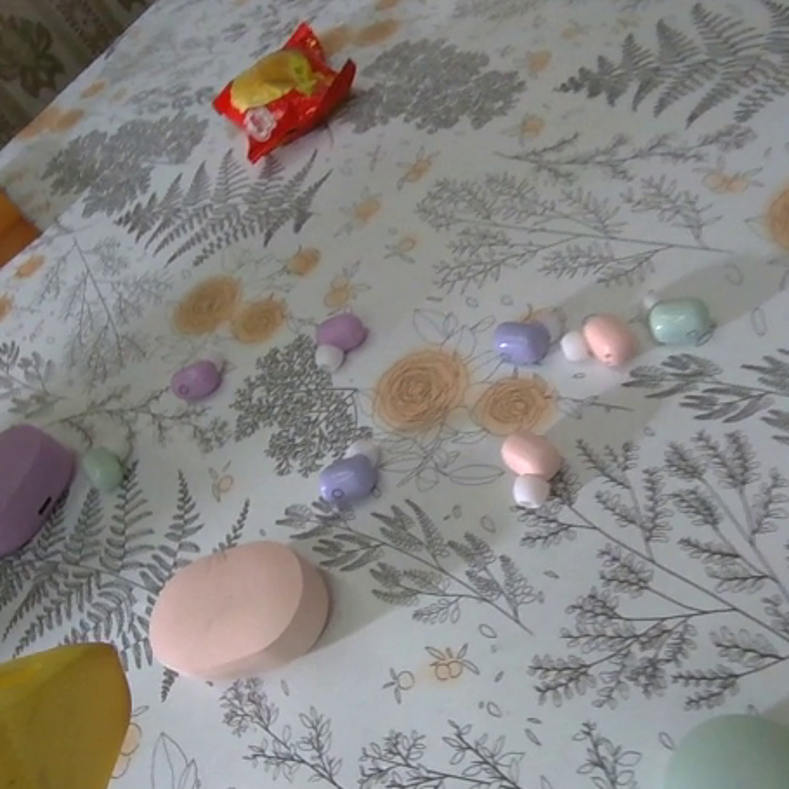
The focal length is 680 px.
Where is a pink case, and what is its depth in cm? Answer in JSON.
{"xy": [243, 607], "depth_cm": 21.9}
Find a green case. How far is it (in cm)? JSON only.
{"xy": [743, 782], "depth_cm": 15.3}
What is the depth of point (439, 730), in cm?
20.5
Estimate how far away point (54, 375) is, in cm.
36.9
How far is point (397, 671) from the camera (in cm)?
21.9
